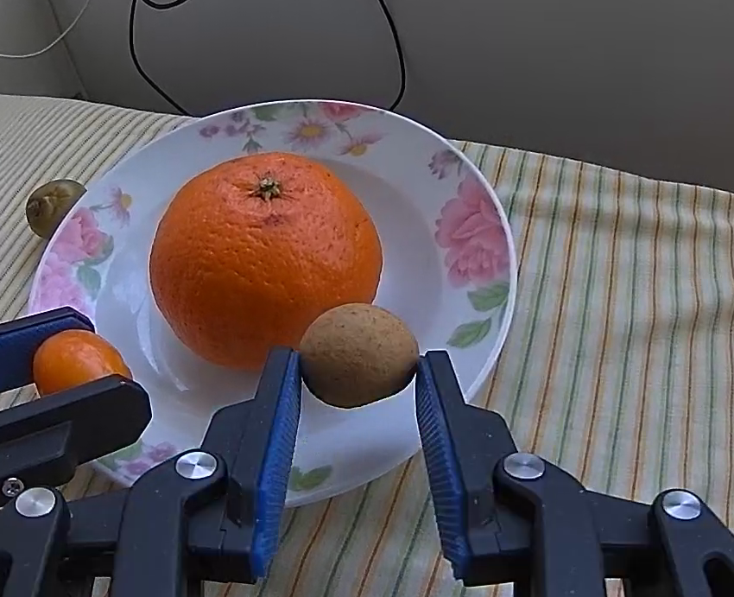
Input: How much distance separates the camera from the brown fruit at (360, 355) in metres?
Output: 0.117 meters
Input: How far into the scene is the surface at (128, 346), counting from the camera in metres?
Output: 0.183 meters
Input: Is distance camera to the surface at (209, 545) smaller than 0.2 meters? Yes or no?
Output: Yes
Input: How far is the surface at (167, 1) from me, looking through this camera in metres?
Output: 0.426 meters
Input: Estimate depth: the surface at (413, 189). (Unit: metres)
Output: 0.204 meters
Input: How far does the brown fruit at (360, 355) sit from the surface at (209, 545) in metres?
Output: 0.057 meters
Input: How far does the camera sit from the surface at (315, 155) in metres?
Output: 0.224 meters
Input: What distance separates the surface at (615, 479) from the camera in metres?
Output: 0.152 meters
